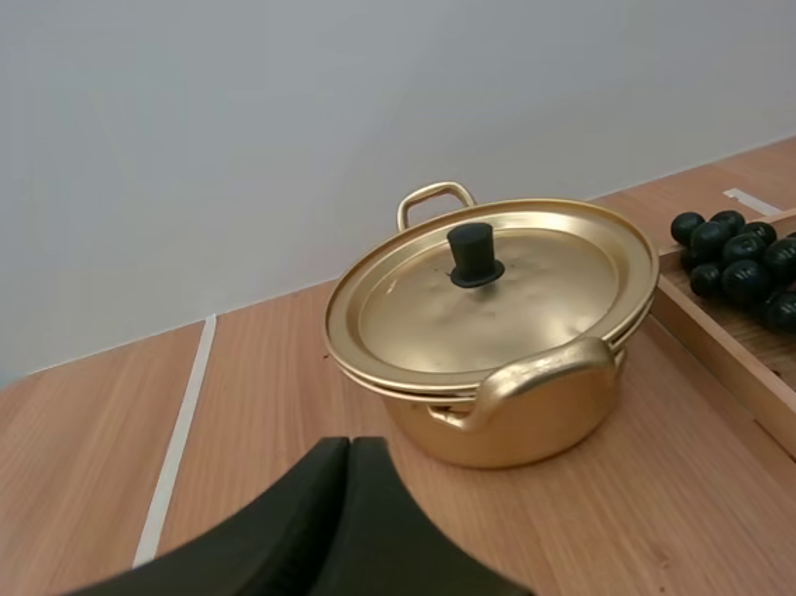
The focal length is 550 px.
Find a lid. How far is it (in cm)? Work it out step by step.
Pixel: (451, 301)
Edge pixels: (328, 347), (646, 237)
Span in the image = √((646 - 328)² + (347 - 237)²) = 336 px
Actual span ≈ 16.8 cm
Depth = focal length × actual span / span in the image = 550 × 16.8 / 336 = 27.5 cm
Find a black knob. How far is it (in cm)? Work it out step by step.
Pixel: (476, 269)
Edge pixels: (473, 223), (478, 285)
Span in the image = √((478 - 473)² + (285 - 223)²) = 62 px
Actual span ≈ 3.1 cm
Depth = focal length × actual span / span in the image = 550 × 3.1 / 62 = 27.5 cm
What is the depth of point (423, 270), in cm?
30.7
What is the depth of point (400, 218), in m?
0.356
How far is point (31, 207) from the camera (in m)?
0.420
